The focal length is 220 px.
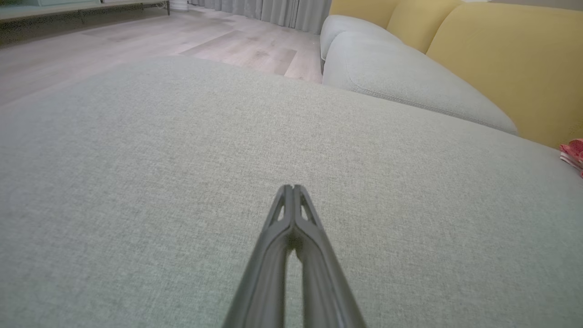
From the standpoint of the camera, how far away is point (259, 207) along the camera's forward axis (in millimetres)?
173

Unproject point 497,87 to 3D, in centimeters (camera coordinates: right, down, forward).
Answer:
(76.7, -32.0, 79.3)

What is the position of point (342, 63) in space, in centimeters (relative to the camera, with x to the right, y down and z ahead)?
(18.4, -39.6, 79.6)

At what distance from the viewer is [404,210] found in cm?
19.5

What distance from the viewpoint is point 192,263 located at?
0.139 metres

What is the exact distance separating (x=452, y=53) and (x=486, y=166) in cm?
120.4

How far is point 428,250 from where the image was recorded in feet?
0.562

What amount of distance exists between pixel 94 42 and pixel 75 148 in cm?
180.0

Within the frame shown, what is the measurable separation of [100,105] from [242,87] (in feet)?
0.564

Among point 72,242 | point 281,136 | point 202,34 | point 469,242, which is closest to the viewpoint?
point 72,242

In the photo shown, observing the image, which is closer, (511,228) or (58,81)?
(511,228)

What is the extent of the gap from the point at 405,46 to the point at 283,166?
1.379 meters

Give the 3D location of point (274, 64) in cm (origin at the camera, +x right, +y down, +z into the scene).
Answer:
(-12.7, -83.1, 168.7)

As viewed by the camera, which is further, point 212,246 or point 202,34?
point 202,34

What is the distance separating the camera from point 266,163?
20.7 centimetres

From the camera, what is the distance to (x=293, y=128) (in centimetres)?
25.7

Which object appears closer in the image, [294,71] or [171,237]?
[171,237]

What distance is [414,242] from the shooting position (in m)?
0.175

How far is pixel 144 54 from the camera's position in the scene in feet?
4.416

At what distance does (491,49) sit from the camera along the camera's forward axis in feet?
2.841

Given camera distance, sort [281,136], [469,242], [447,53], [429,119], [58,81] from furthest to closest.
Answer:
[447,53], [58,81], [429,119], [281,136], [469,242]

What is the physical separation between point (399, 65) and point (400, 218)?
735 millimetres

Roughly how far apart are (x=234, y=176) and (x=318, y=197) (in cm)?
7.3
